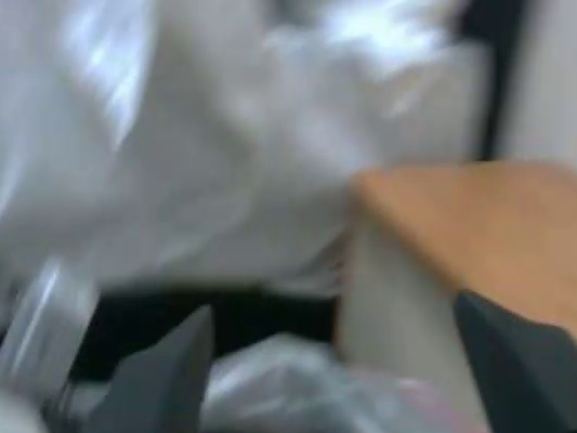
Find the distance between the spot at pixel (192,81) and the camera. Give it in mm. 418 mm
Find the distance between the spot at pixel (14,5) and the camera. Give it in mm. 434 mm
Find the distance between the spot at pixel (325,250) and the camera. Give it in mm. 658 mm
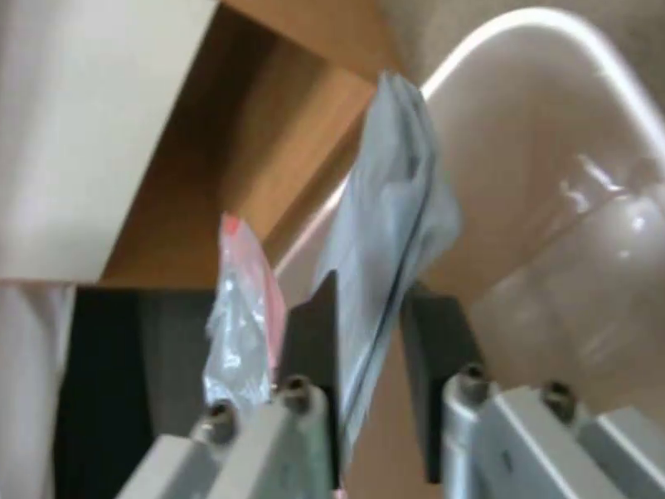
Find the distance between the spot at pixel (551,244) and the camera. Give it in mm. 378 mm
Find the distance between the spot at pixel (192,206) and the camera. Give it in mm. 694 mm
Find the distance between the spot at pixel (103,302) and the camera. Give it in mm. 626 mm
